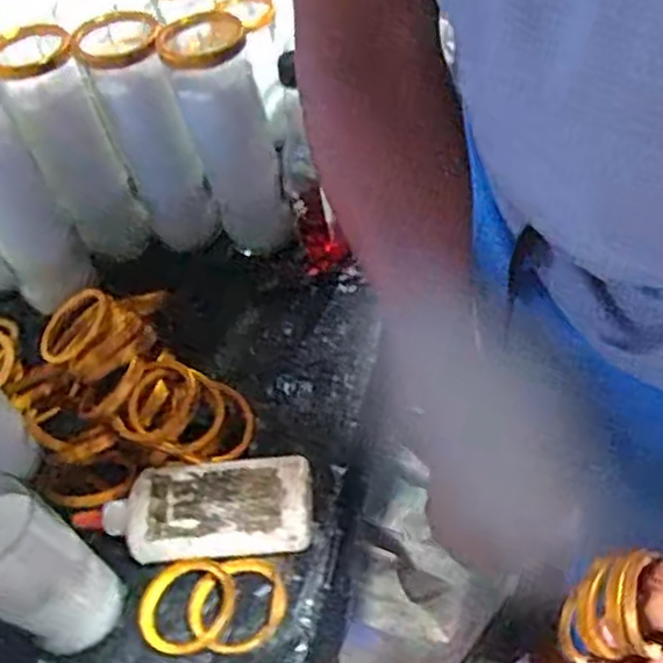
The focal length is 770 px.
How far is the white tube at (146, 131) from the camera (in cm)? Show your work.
Endpoints: (107, 13), (183, 252)
Physical size ≈ 23.3 cm
Apparent size = √((183 − 107)² + (252 − 13)²) = 251 px
Depth = focal length × physical size ÷ apparent size = 770 × 23.3 ÷ 251 = 71.5 cm
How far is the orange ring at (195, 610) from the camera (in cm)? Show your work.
Endpoints: (137, 609), (235, 609)
Physical size ≈ 6.8 cm
Apparent size = 235 − 137 = 98 px
Depth = focal length × physical size ÷ apparent size = 770 × 6.8 ÷ 98 = 53.4 cm
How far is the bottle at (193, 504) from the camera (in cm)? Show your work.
Endpoints: (100, 520), (311, 505)
Physical size ≈ 15.9 cm
Apparent size = √((311 − 100)² + (520 − 505)²) = 212 px
Depth = focal length × physical size ÷ apparent size = 770 × 15.9 ÷ 212 = 57.8 cm
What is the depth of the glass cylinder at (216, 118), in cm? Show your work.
Endpoints: (188, 16), (275, 251)
Physical size ≈ 22.8 cm
Apparent size = √((275 − 188)² + (251 − 16)²) = 251 px
Depth = focal length × physical size ÷ apparent size = 770 × 22.8 ÷ 251 = 69.9 cm
